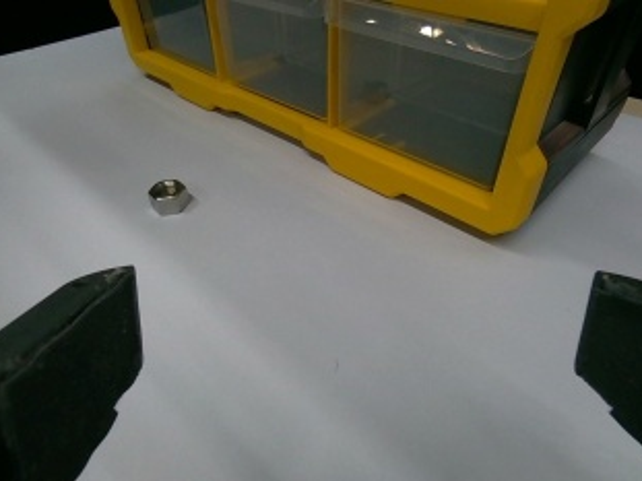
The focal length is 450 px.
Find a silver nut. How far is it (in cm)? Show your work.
Position in the image: (170, 193)
Endpoints: (156, 210), (182, 183)
Size in pixels = sqrt((182 - 156)^2 + (210 - 183)^2) = 37 px
Real size: about 2.3 cm
Distance = focal length * real size / size in pixels = 450 * 2.3 / 37 = 28.0 cm
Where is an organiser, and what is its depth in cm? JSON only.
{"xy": [451, 98], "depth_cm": 23.0}
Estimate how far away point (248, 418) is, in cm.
17.7
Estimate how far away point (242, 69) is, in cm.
34.0
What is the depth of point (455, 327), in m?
0.206
